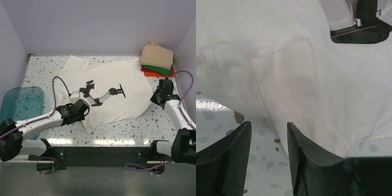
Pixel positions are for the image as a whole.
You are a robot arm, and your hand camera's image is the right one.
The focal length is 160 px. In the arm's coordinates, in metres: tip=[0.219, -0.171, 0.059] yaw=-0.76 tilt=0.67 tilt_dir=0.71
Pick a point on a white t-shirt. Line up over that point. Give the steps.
White t-shirt: pixel (307, 81)
Going straight down, the gripper lands at: (266, 111)
Gap right in the picture ≈ 0.050 m
Gap up in the picture ≈ 0.038 m
Picture right, in the arm's axes = (cos(yaw), sin(yaw)) = (cos(-0.76), sin(-0.76)) = (0.725, -0.689)
Picture up, in the arm's axes = (-sin(yaw), cos(yaw)) = (0.689, 0.725)
Move = gap right · picture right + gap up · picture up = 0.050 · (0.725, -0.689) + 0.038 · (0.689, 0.725) = (0.062, -0.007) m
New position = tip + move = (0.219, -0.171) + (0.062, -0.007) = (0.281, -0.178) m
Length of the move = √(0.062² + (-0.007)²) = 0.062 m
Lined up already (within 0.02 m)? 0.062 ≥ 0.02, so no
